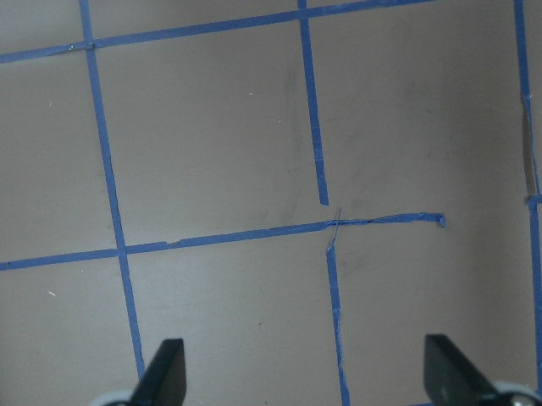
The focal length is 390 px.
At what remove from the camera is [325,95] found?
44.1cm

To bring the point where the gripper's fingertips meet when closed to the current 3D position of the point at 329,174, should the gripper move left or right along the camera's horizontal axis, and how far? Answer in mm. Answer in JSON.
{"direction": "right", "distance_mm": 54}

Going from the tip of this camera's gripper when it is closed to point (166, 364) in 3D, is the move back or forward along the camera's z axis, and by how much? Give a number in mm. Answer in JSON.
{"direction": "back", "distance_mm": 35}

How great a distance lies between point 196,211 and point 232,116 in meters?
0.118

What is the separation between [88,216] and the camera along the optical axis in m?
0.461

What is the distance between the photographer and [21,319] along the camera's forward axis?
0.476 meters

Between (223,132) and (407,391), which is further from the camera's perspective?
(407,391)

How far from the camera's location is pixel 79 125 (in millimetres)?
449

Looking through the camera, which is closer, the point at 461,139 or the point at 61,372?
the point at 461,139

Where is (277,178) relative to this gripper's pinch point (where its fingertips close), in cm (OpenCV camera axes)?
(-0.6, -8.7, 29.2)

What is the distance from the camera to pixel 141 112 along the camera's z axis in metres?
0.447

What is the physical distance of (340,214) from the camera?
1.496 ft

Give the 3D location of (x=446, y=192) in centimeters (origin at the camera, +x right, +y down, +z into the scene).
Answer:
(20.0, -1.4, 45.1)

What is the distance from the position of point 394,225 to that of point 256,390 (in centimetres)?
26.1

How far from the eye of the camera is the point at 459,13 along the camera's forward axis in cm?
42.8

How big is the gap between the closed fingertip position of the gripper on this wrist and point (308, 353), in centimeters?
33.9

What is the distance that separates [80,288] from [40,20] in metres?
0.309

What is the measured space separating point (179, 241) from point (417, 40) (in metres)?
0.352

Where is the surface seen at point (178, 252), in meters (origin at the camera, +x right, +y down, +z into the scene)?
(-0.111, 0.057, 0.464)

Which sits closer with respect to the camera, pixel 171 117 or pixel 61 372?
pixel 171 117

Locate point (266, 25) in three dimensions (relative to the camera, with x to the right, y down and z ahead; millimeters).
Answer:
(-6, -197, 434)

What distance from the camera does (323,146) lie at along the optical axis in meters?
0.448

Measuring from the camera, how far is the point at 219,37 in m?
0.436

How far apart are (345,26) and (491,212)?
268 millimetres

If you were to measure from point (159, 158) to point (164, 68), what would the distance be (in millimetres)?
100
